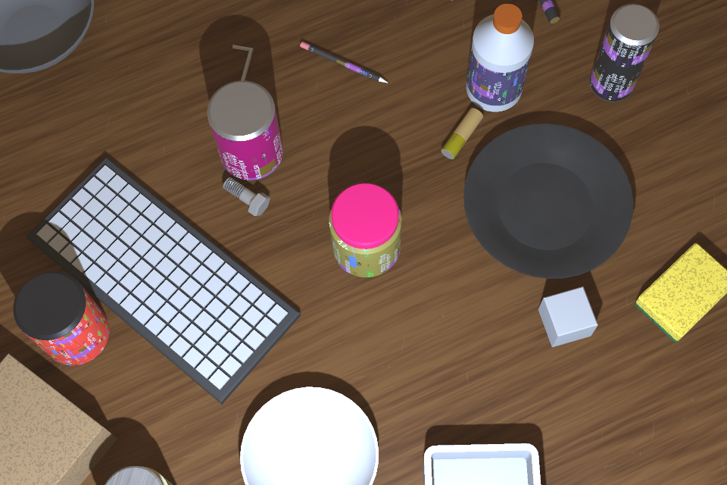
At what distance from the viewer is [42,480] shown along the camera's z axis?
1.070 m

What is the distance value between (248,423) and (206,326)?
0.115 meters

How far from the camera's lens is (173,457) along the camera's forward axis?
1.141 meters

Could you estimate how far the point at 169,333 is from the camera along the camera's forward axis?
1.172m

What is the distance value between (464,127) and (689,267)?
0.981 feet

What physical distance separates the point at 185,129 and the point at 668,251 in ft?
1.899

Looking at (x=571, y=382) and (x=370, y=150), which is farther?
(x=370, y=150)

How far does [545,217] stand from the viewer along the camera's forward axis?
1.228 m

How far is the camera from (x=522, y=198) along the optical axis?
1.237 metres

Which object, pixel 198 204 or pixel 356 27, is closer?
pixel 198 204

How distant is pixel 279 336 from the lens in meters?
1.175

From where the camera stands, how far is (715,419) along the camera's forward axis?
114.5 cm

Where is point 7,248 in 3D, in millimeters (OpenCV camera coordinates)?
(-407, 7, 1230)

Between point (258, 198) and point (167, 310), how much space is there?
0.162 meters

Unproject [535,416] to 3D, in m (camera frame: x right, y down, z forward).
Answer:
(0.184, 0.186, 1.150)

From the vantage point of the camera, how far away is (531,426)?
1146mm

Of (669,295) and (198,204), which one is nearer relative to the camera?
(669,295)
